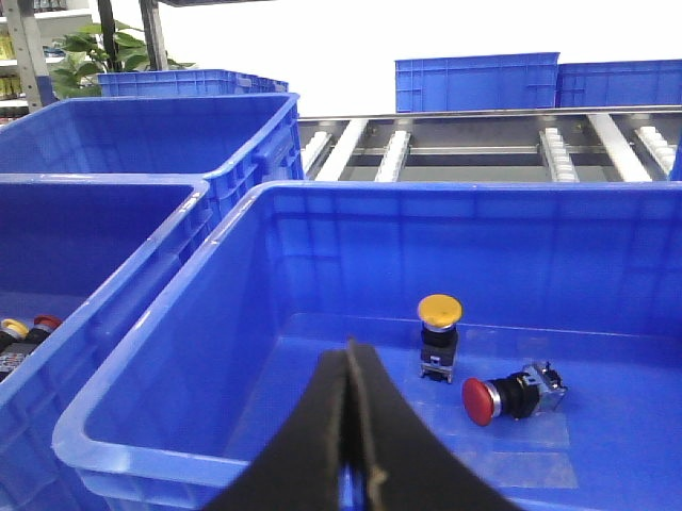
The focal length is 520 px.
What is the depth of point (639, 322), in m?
0.507
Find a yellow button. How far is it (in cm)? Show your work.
Location: (439, 311)
Edges: (418, 310), (463, 310)
Size in the image = 463 - 418 = 45 px
Physical size ≈ 3.8 cm
Distance from the camera = focal length * physical size / size in the image = 520 * 3.8 / 45 = 43.9 cm
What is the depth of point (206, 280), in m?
0.402
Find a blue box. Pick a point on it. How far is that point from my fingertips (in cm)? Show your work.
Where the fingertips would meet: at (351, 387), depth ≈ 11.7 cm
Blue box: at (493, 82), depth ≈ 143.7 cm
Ahead = object depth - fingertip depth = 143.7 - 11.7 = 132.0 cm
Right of the fingertips ≈ 42.2 cm
Down from the fingertips ≈ -47.0 cm
Total distance = sqrt(ahead^2 + right^2 + down^2) = sqrt(132.0^2 + 42.2^2 + (-47.0)^2) = 146.3 cm
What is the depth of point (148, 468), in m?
0.245
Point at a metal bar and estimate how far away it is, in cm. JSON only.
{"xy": [629, 165], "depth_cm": 83.6}
